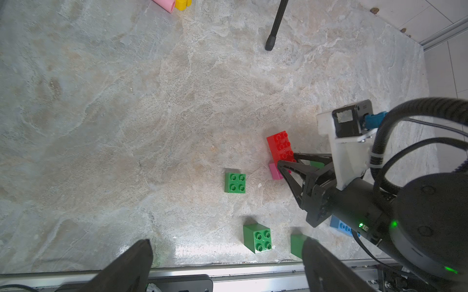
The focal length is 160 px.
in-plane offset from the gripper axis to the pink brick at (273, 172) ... Right by 0.09 m / down by 0.08 m
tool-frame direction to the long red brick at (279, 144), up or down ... Down
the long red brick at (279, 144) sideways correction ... Right by 0.10 m
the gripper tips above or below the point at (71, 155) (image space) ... Below
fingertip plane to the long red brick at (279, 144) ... 0.22 m
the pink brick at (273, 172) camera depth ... 0.31 m
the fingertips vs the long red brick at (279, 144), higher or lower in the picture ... Lower
